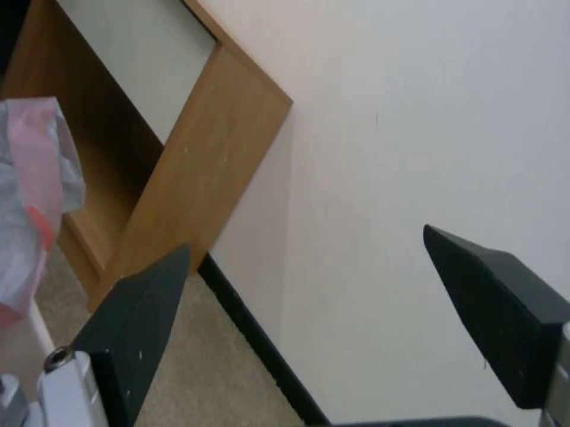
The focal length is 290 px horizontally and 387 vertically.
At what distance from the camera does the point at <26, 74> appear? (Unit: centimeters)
58.8 cm.
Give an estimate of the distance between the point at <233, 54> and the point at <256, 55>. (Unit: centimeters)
32.3 cm.
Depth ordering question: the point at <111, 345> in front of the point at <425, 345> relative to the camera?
Yes.
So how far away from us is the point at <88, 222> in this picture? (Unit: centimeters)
54.9 cm.
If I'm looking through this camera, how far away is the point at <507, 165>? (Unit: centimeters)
57.4 cm.
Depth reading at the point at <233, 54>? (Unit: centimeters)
44.4 cm.
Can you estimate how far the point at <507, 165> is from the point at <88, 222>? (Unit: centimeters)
82.8 cm.
